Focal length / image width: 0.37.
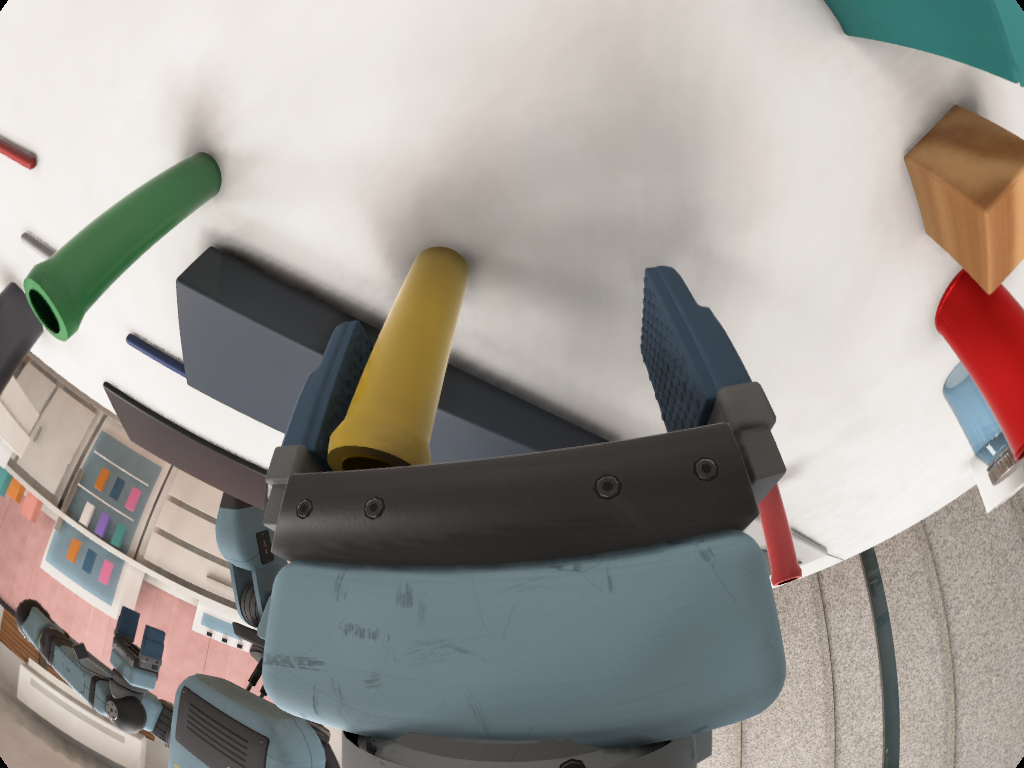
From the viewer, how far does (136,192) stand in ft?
0.248

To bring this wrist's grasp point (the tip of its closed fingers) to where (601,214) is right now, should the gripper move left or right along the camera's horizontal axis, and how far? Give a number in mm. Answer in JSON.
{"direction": "right", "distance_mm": 35}

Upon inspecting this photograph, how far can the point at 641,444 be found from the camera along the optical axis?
65mm

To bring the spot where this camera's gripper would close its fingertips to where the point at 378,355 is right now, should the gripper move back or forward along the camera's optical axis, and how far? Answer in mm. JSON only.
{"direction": "back", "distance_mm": 27}

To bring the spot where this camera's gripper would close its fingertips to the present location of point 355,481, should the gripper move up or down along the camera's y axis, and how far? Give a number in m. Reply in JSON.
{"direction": "down", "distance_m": 0.037}

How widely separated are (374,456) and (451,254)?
8.9 centimetres

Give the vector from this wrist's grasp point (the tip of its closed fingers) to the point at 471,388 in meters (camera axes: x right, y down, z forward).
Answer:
(-0.018, 0.020, 0.061)

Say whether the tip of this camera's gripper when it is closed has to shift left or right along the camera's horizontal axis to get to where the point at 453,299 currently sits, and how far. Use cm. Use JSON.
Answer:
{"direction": "left", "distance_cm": 1.8}

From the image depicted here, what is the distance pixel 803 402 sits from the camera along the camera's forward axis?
0.200m

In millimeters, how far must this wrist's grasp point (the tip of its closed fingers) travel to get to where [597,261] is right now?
50

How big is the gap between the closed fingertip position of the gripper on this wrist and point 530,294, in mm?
37

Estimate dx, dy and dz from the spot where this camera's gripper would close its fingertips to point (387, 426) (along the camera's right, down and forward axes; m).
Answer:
(-0.027, 0.027, -0.045)

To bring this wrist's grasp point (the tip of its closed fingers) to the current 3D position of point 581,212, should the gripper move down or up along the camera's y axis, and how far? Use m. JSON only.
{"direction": "up", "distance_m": 0.046}

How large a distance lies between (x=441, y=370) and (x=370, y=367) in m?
0.021

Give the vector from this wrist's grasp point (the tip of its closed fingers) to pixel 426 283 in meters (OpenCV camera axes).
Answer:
(-0.027, -0.017, -0.005)

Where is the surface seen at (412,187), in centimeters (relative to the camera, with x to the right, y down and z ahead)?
(-3.7, -7.2, 12.4)

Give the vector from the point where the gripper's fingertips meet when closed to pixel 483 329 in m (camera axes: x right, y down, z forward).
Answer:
(-0.011, -0.008, 0.045)

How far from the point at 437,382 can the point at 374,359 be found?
0.019 m

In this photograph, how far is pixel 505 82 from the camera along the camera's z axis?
95 mm

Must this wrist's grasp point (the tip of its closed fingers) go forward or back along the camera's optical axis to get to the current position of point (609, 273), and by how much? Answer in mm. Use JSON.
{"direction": "forward", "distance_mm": 18}
